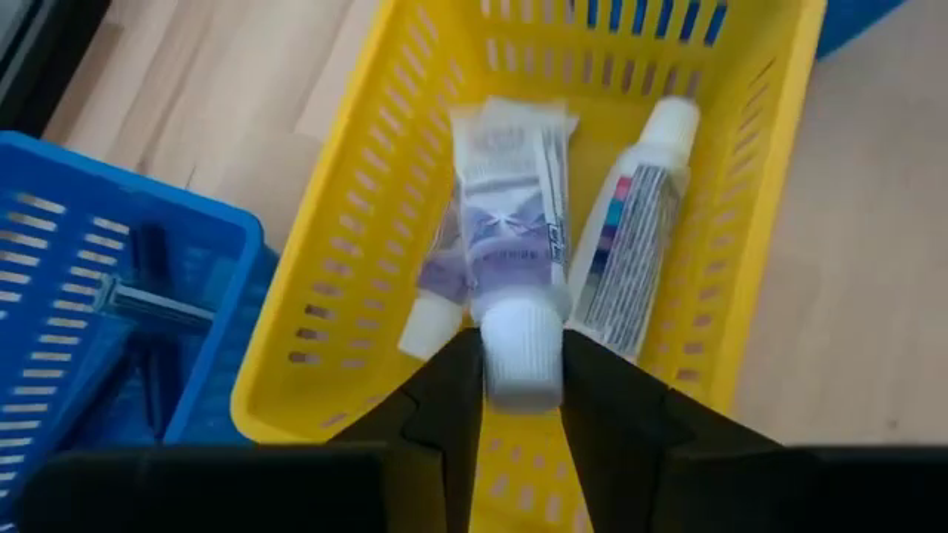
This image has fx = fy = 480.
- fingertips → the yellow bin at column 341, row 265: 6.3 cm
